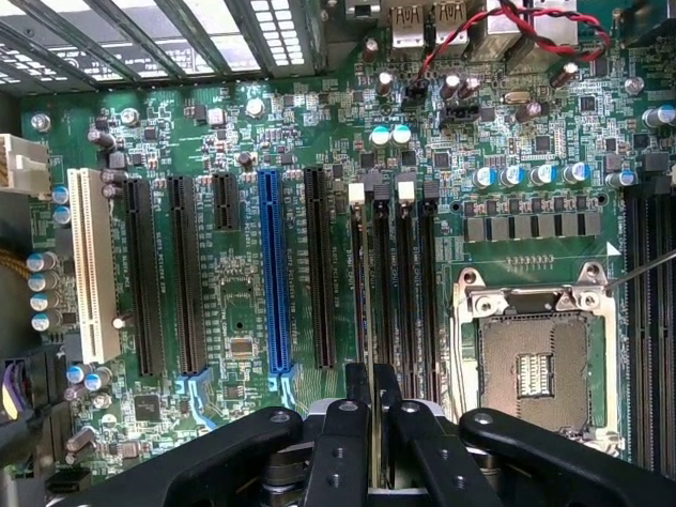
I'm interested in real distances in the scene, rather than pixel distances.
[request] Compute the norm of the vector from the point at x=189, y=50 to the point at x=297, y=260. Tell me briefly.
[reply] Roughly 9.6 cm.
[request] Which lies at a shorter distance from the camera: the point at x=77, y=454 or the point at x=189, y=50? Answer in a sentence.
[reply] The point at x=189, y=50 is closer to the camera.
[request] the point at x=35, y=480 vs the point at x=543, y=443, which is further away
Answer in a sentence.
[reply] My answer is the point at x=35, y=480.
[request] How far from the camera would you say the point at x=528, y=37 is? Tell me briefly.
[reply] Somewhere near 16.2 cm.
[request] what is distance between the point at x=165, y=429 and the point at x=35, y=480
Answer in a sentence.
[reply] My estimate is 6.3 cm.
